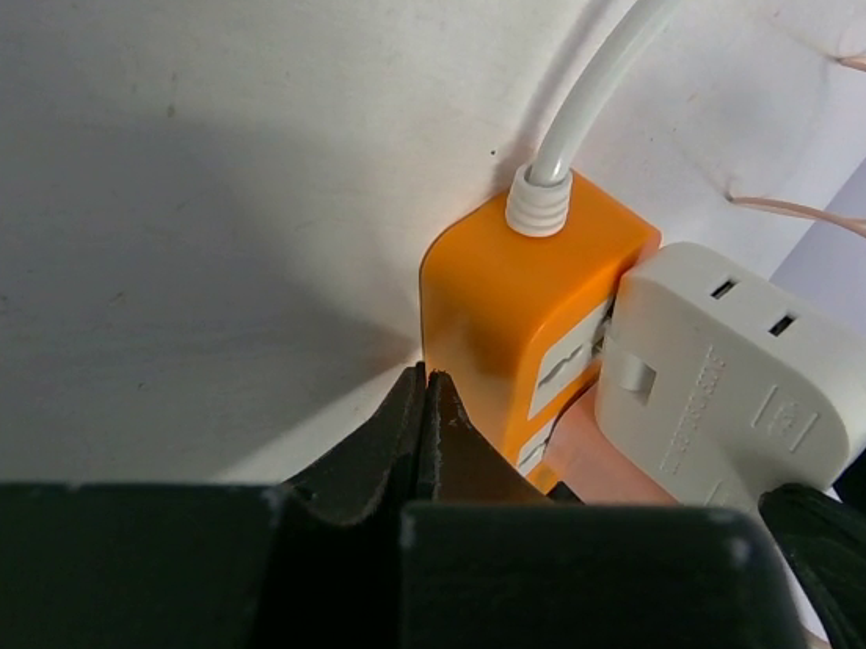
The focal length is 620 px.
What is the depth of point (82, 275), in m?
0.078
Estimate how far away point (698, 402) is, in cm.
13.4
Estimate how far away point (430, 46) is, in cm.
9.7
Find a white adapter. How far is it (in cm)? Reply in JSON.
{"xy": [733, 392], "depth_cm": 12.4}
